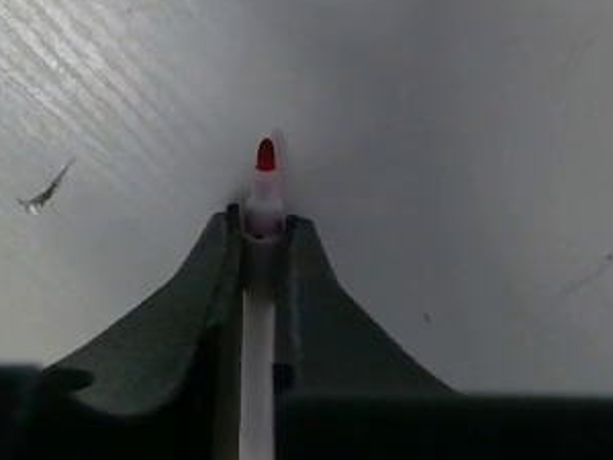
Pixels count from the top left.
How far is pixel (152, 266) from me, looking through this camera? Roughly 158 mm.
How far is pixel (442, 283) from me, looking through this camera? Roughly 160 mm.
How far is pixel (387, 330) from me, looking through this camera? Roughly 164 mm.
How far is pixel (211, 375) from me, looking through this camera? Roughly 82 mm.
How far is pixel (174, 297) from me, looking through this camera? Roughly 103 mm.
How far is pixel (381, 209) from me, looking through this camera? Roughly 153 mm.
